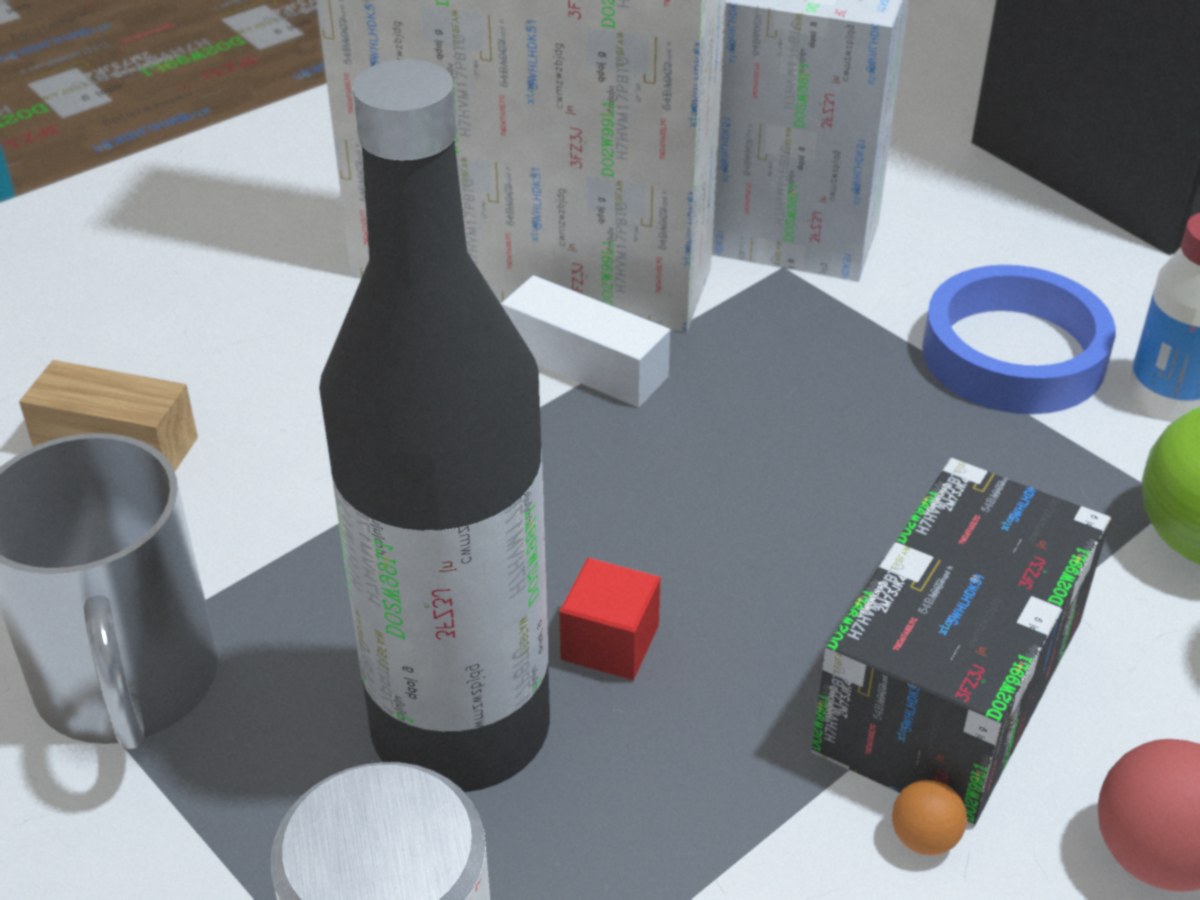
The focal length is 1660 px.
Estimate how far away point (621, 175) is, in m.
0.838
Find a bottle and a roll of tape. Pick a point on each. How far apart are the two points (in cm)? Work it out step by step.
Bottle: pixel (436, 461), depth ≈ 54.9 cm
Roll of tape: pixel (1012, 378), depth ≈ 83.1 cm
Difference across the image ≈ 26.3 cm
Depth difference = 83.1 - 54.9 = 28.2 cm
Straight-line distance = √(difference across the image² + depth difference²) = √(26.3² + 28.2²) = 38.6 cm
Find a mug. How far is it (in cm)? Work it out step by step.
Position in the image: (105, 598)
Edge pixels: (63, 437), (136, 746)
Apparent size = √((136 - 63)² + (746 - 437)²) = 318 px
Physical size ≈ 13.1 cm
Depth = focal length · physical size / apparent size = 1660 · 13.1 / 318 = 68.4 cm
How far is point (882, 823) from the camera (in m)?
0.661
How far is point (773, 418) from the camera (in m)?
0.842
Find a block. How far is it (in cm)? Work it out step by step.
Position in the image: (109, 408)
Edge pixels: (20, 399), (196, 430)
Apparent size = √((196 - 20)² + (430 - 399)²) = 179 px
Physical size ≈ 8.3 cm
Depth = focal length · physical size / apparent size = 1660 · 8.3 / 179 = 77.0 cm
